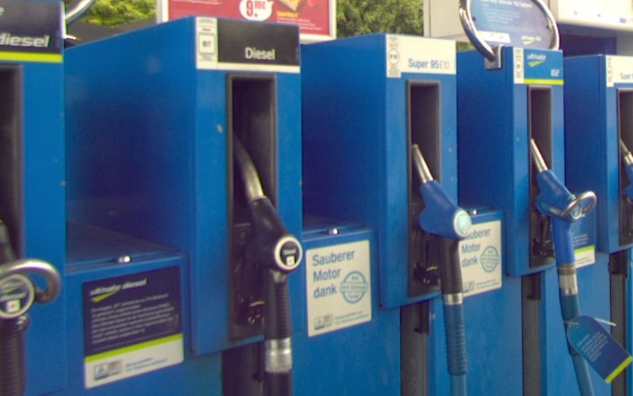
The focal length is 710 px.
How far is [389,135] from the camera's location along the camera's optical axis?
1.96m

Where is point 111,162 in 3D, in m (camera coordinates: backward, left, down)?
(-2.36, 0.65, -0.11)

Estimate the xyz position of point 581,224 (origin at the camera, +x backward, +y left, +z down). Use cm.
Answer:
(-1017, -390, 39)

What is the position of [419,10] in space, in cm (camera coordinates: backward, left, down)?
(-152, -23, -40)

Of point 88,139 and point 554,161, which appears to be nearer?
point 88,139

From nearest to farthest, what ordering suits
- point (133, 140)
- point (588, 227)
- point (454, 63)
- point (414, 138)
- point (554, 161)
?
point (454, 63) → point (414, 138) → point (133, 140) → point (588, 227) → point (554, 161)

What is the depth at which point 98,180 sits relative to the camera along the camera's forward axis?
2369 mm

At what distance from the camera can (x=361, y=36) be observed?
1.55 metres

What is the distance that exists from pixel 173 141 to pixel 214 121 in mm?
280

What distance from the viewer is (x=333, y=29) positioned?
5.42 ft

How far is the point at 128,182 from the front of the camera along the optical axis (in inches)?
97.3

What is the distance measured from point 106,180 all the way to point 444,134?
1.13 metres

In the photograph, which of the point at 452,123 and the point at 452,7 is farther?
the point at 452,123

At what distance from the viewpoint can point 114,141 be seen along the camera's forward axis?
7.94ft

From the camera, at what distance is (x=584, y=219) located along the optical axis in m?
10.6

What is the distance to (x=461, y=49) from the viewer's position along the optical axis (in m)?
1.69

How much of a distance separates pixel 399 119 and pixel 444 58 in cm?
57

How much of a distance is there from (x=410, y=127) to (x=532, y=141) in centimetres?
41

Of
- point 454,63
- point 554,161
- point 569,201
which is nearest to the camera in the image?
point 454,63

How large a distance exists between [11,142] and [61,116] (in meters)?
0.37

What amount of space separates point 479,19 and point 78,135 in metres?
1.27

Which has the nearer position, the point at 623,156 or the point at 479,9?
the point at 479,9

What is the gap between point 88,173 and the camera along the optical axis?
7.87 feet
